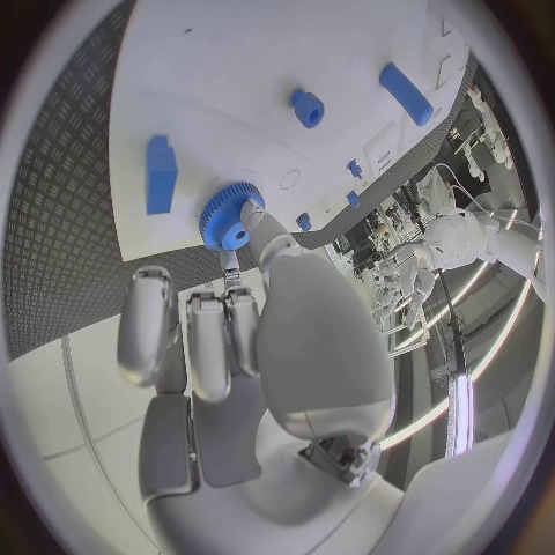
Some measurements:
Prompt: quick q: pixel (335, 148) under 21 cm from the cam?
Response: Yes.

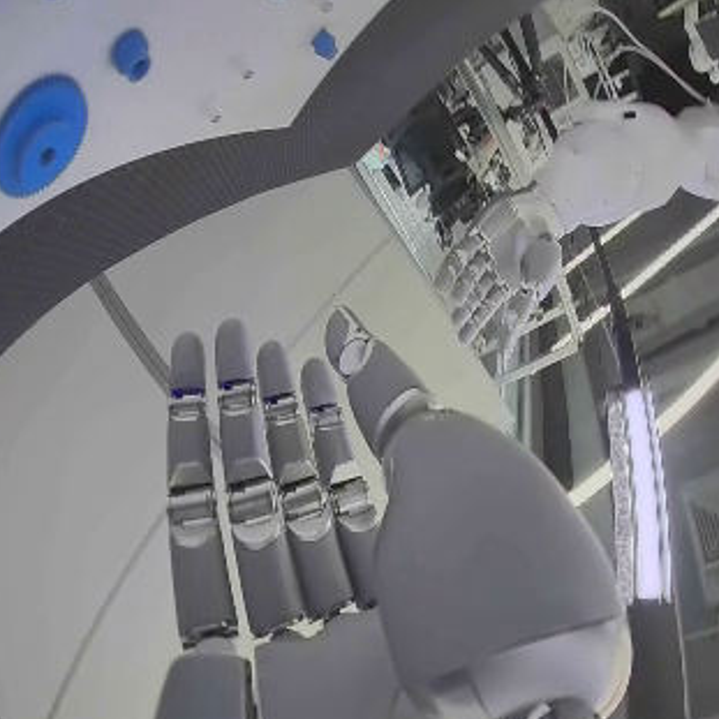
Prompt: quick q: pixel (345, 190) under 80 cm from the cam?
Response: No.

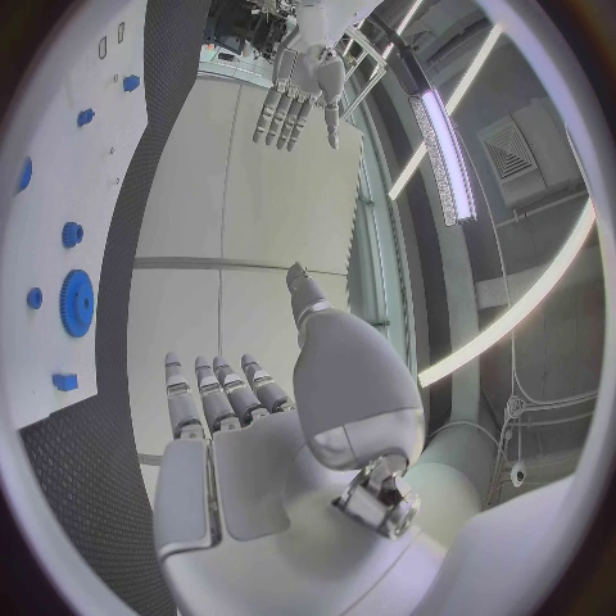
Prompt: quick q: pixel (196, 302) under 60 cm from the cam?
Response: No.

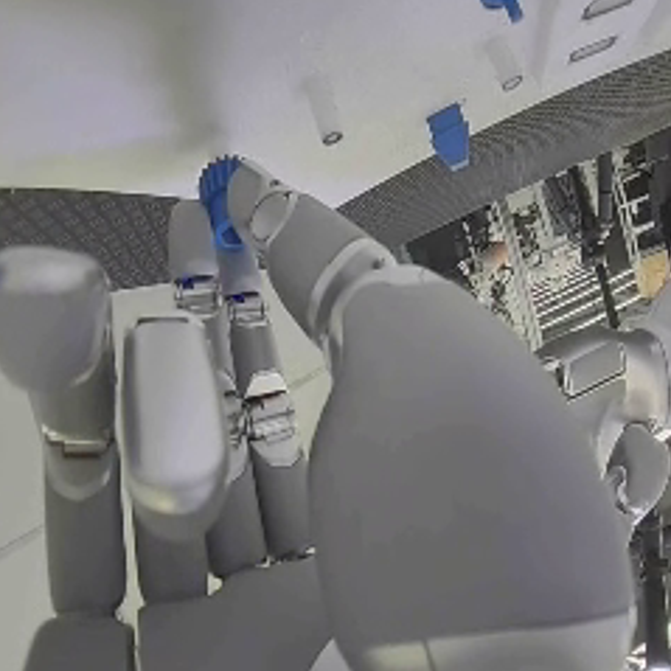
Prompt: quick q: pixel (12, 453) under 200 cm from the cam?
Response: Yes.

